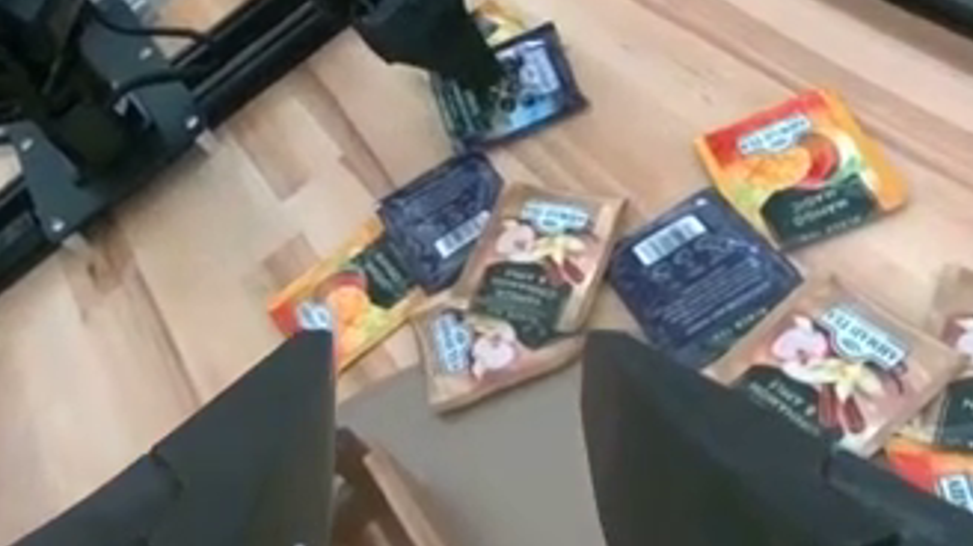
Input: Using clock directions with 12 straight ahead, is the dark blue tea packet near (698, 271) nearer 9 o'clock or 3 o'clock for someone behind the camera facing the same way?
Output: 3 o'clock
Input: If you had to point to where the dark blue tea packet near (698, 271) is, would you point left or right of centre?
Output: right
